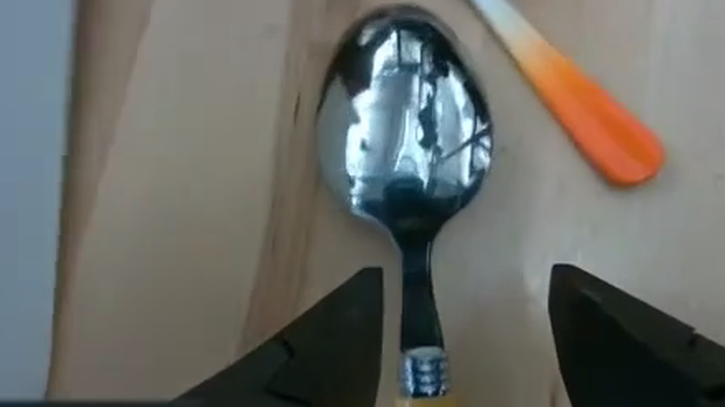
1. Looking at this photo, is the spot at pixel 255,239 or the spot at pixel 588,353 farther from where the picture was taken?
A) the spot at pixel 255,239
B) the spot at pixel 588,353
A
2. Estimate depth: the spot at pixel 326,364.
A) 4.4 cm
B) 2.9 cm
C) 6.8 cm
C
3. Between the spot at pixel 326,364 and the spot at pixel 722,118, how far is it?
A) 10.2 cm
B) 5.2 cm
A
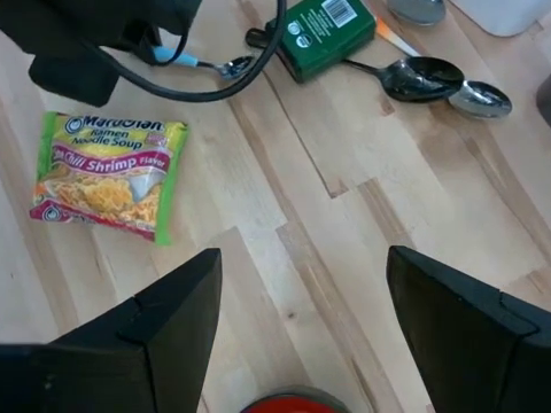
4. Estimate depth: the spot at pixel 404,282.
A) 10.5 cm
B) 5.5 cm
A
5. Between the spot at pixel 253,312 and the spot at pixel 156,247, how far is it?
A) 11.0 cm
B) 16.8 cm
A
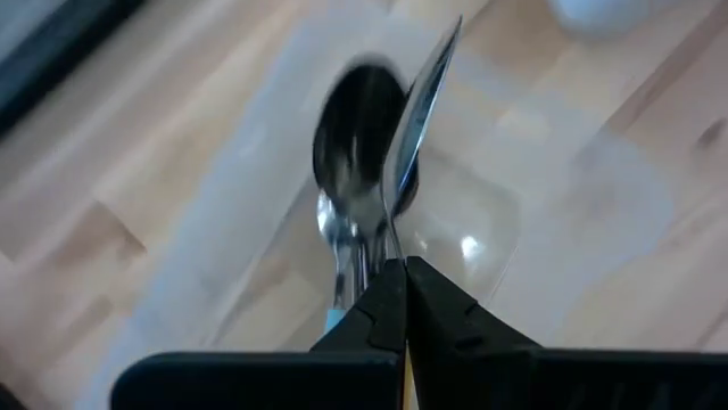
6. Estimate depth: the spot at pixel 710,160.
A) 35.5 cm
B) 107.7 cm
C) 61.8 cm
D) 20.4 cm
D
7. Between the spot at pixel 565,84 and the spot at pixel 710,160, how far is it?
A) 4.5 cm
B) 9.1 cm
C) 2.2 cm
D) 1.1 cm
B
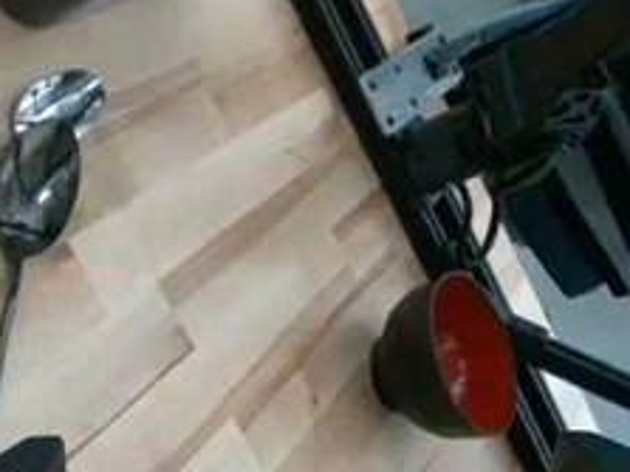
8. Estimate depth: the spot at pixel 264,207.
A) 60.1 cm
B) 25.3 cm
C) 39.0 cm
D) 92.5 cm
A
9. Between the spot at pixel 264,207 and the spot at pixel 473,334, how far is it?
A) 18.3 cm
B) 11.3 cm
A
